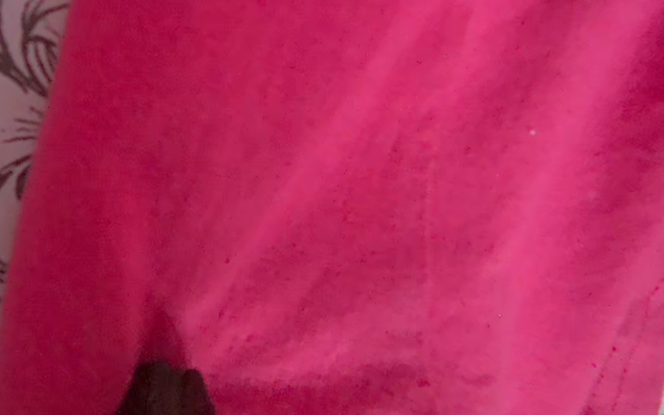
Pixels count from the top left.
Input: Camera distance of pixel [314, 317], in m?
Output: 0.109 m
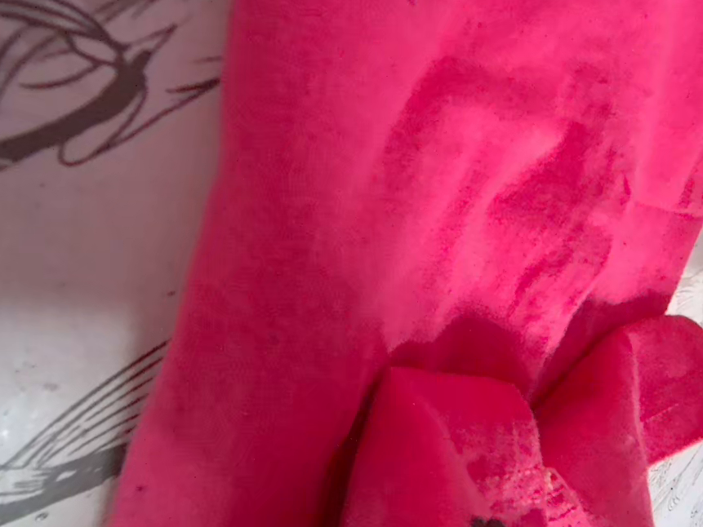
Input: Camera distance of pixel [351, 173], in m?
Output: 0.092 m
